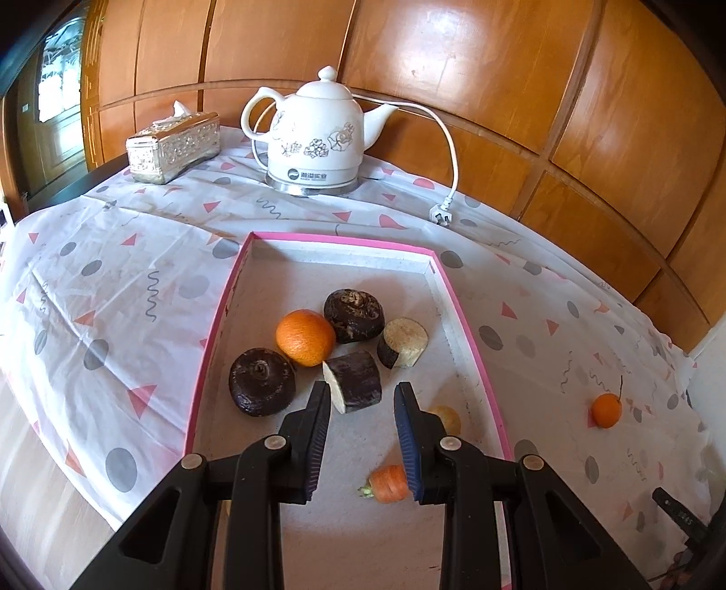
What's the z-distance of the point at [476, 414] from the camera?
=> The depth is 0.180 m.
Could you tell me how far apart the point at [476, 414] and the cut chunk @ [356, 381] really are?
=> They're about 0.096 m apart.
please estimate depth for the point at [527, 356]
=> 0.250 m.
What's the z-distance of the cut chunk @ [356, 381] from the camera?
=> 0.155 m, roughly.
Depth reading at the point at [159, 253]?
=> Looks like 0.240 m.
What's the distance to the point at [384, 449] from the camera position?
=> Somewhere near 0.162 m.
